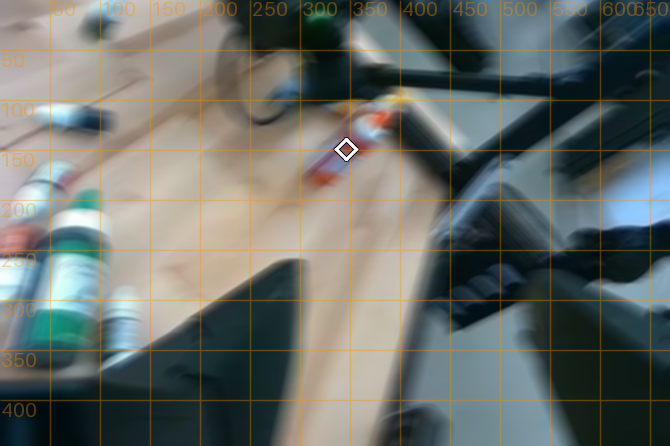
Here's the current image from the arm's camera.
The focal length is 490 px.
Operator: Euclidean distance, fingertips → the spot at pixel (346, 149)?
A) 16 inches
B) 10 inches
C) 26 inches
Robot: A
